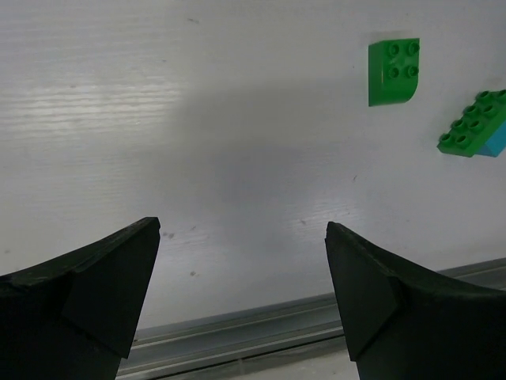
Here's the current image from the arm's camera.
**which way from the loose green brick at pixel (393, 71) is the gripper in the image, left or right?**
left

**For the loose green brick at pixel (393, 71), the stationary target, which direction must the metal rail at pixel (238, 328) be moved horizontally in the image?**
right

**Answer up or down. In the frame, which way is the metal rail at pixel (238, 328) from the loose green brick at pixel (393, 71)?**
down

